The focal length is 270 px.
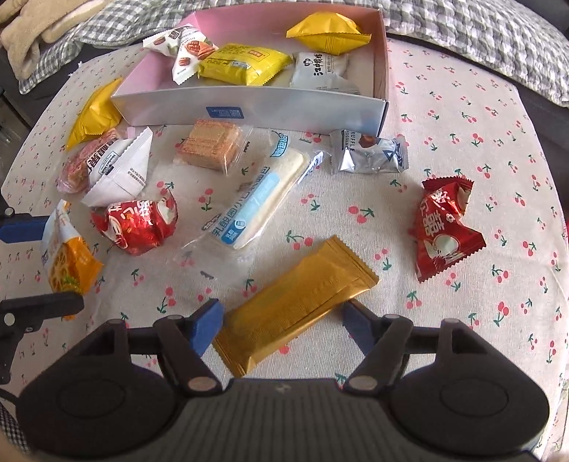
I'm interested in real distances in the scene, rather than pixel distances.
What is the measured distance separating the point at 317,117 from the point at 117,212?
0.524 ft

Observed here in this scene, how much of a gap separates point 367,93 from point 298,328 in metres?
0.215

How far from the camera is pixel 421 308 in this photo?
0.152 metres

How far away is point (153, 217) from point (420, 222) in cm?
17.9

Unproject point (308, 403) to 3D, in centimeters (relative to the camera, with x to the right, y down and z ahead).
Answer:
(0.5, 3.5, 4.7)

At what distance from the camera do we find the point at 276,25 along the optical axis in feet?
0.929

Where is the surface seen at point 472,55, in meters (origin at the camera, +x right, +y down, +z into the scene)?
(0.245, -0.232, 0.235)

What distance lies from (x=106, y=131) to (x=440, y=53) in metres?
0.413

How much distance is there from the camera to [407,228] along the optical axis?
174mm

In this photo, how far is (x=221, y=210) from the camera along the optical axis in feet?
0.628

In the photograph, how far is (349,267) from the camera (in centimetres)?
15.9

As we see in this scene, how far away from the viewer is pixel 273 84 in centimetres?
24.3

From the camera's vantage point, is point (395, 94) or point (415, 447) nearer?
point (415, 447)

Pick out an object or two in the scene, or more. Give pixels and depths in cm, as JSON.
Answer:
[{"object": "gold bar wrapper", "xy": [295, 304], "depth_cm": 14.8}, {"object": "box", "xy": [284, 109], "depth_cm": 19.4}, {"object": "silver truffle pack", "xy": [368, 157], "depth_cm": 18.1}, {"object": "long white pack", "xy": [255, 197], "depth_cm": 16.5}, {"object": "wafer pack", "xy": [210, 144], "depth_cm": 19.3}, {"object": "red pack", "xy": [445, 231], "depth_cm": 14.2}]

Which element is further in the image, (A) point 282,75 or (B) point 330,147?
(A) point 282,75

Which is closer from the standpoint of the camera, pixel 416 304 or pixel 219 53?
pixel 416 304

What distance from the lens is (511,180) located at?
180 millimetres

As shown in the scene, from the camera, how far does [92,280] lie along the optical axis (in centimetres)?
12.2
